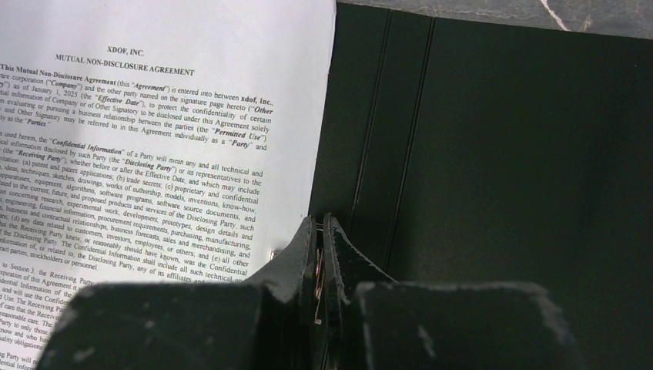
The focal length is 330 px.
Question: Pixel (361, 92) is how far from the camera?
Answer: around 15.2 cm

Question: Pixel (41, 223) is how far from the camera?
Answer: around 17.3 cm

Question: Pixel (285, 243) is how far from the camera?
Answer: around 15.7 cm

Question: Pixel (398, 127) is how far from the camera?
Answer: around 15.1 cm

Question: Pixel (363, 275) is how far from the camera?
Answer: around 8.2 cm

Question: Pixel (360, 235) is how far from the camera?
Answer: around 15.3 cm

